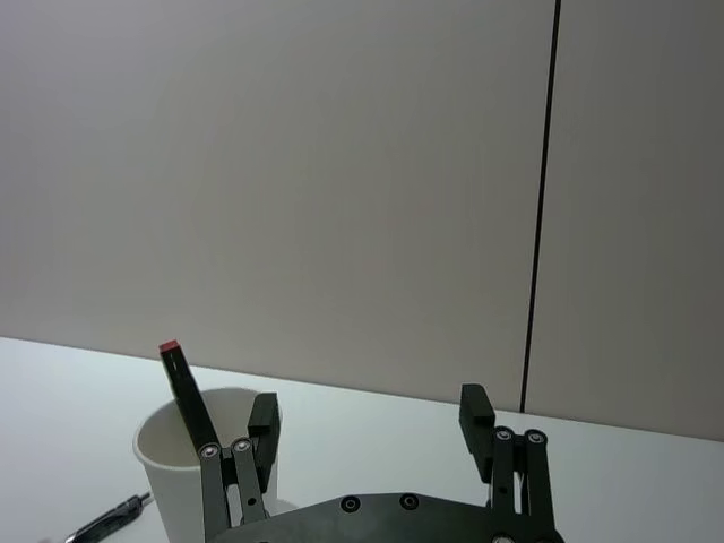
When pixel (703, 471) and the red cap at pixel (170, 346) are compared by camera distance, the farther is pixel (703, 471).
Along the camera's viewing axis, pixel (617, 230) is 40.2 cm out.
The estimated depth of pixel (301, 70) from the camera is 44.1 cm.
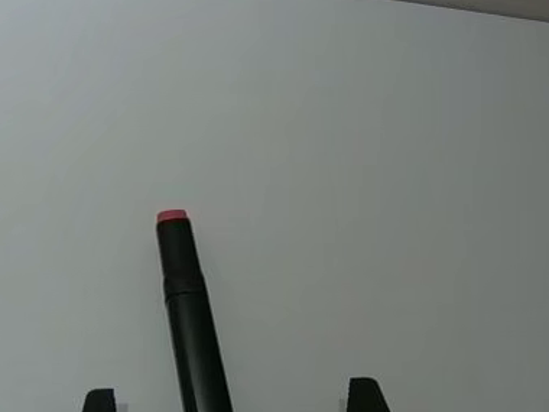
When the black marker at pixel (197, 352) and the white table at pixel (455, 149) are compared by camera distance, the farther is the white table.
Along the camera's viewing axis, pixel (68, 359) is 19.9 cm out.
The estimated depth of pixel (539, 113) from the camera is 33.0 cm.
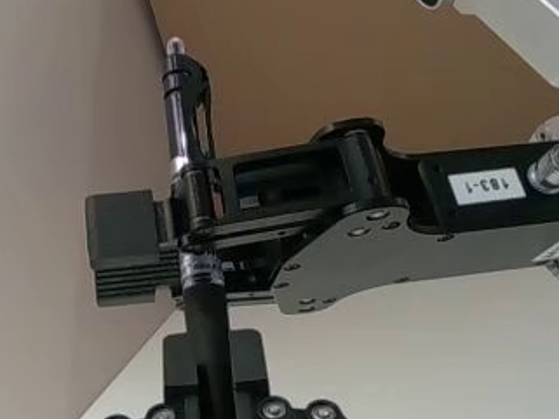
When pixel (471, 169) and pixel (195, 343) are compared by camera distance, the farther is pixel (471, 169).
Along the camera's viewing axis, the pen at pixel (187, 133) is 16.8 cm out.
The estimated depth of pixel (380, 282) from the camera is 23.2 cm.
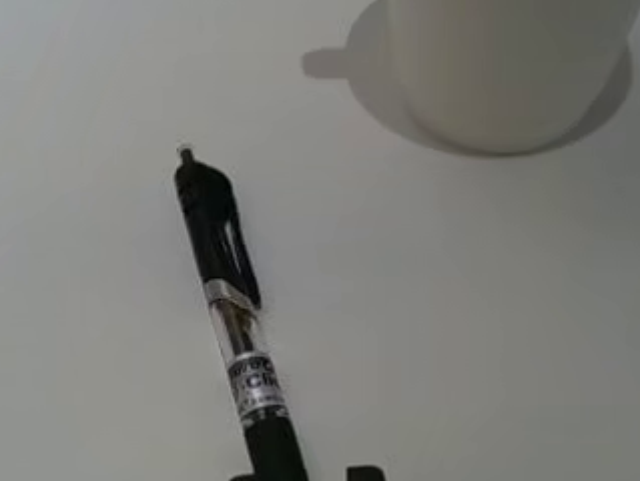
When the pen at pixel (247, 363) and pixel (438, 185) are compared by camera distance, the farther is pixel (438, 185).
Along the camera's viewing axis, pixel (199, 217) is 22.4 cm out.
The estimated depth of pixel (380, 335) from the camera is 21.2 cm.
